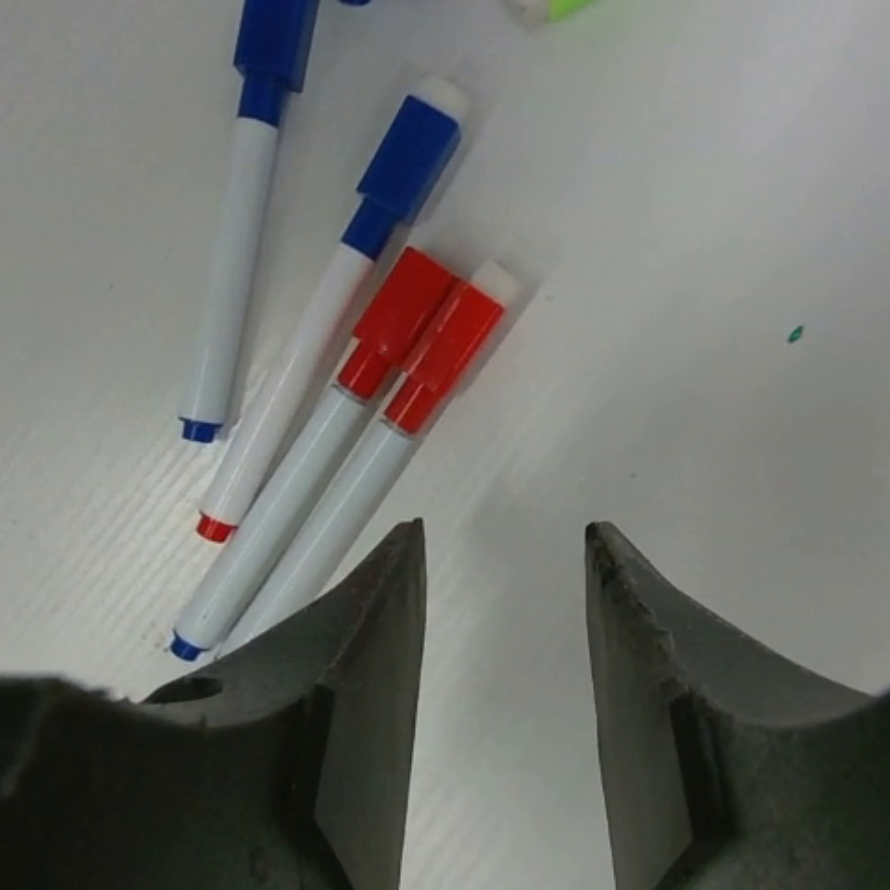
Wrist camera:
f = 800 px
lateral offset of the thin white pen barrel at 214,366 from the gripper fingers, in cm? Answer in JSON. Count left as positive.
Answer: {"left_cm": 7}
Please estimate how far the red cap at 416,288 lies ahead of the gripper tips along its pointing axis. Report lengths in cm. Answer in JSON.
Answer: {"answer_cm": 5}
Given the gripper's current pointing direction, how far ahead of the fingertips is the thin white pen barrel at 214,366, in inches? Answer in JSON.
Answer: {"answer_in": 2}
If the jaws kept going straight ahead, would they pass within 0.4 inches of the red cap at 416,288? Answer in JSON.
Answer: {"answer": false}
